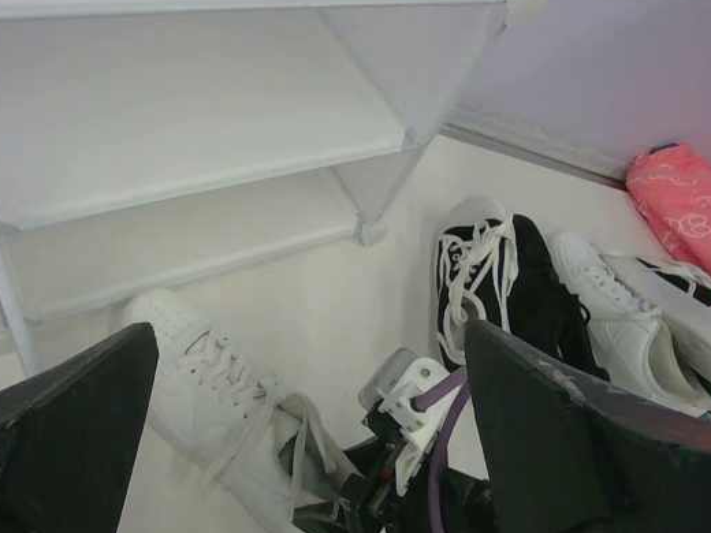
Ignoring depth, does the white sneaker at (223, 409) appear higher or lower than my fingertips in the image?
lower
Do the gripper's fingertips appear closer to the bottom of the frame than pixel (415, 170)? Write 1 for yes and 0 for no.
1
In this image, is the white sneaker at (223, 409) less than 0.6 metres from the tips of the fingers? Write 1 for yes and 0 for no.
1
